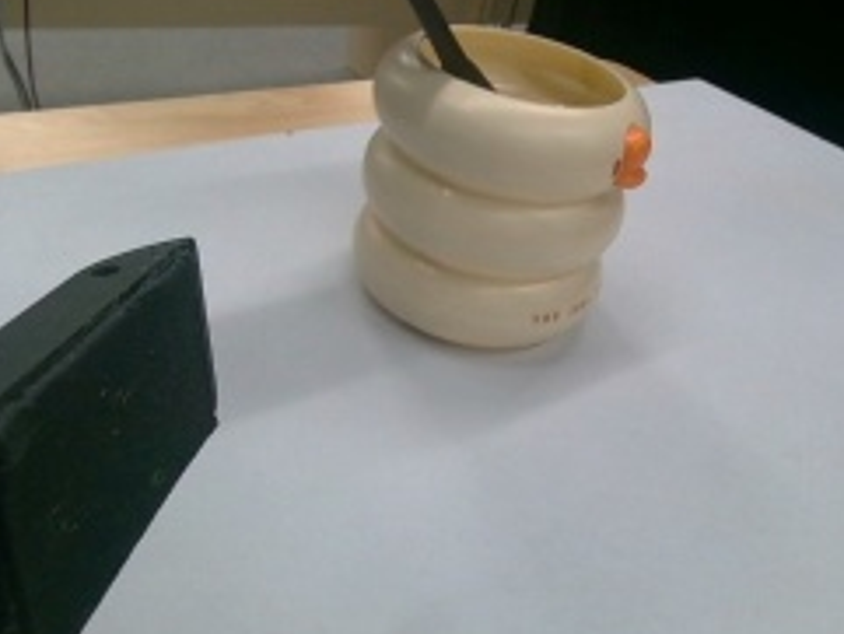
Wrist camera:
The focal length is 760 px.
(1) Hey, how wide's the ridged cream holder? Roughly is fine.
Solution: 10 cm.
